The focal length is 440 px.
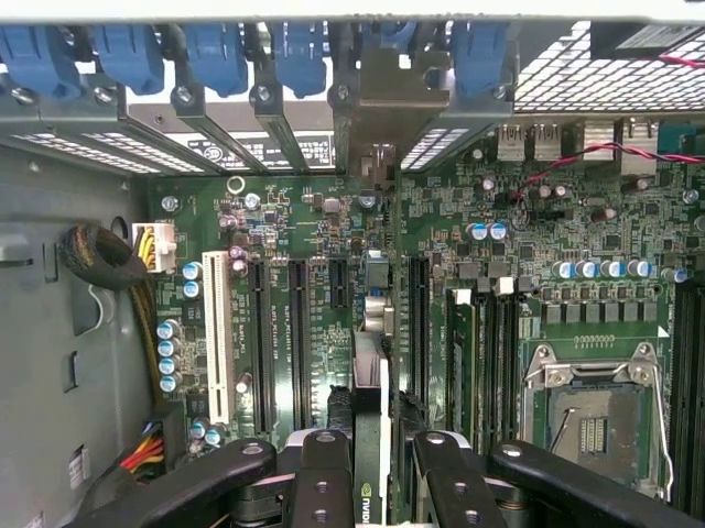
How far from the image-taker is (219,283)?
0.212 m

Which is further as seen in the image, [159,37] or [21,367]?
[21,367]

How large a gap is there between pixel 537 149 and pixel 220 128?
15.0cm

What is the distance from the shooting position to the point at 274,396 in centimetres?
22.8

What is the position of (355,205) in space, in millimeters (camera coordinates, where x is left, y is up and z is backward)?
(-2, 33, -222)

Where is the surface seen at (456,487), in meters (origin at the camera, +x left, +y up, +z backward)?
(-0.020, -0.042, -0.082)

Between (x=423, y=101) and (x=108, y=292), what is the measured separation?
0.150m

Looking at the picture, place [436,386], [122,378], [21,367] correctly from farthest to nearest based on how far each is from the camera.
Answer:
[436,386]
[122,378]
[21,367]

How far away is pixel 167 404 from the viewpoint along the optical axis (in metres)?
0.221

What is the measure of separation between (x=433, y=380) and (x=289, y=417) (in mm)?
79

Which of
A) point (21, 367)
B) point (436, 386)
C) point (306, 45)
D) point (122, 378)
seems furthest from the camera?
point (436, 386)

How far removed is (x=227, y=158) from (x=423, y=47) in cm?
10.1

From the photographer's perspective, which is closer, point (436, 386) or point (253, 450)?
point (253, 450)

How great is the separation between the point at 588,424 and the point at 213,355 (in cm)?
20.2

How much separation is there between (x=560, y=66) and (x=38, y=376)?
0.201 m

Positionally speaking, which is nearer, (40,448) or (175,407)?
(40,448)

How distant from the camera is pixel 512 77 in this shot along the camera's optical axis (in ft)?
0.369

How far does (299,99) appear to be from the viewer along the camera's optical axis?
0.110m

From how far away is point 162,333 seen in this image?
0.712ft

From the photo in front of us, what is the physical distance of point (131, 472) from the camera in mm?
183

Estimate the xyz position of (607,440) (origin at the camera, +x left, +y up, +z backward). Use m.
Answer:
(-0.140, -0.094, -0.234)

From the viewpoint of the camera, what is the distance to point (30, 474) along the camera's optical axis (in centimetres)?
14.4

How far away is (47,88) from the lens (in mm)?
102
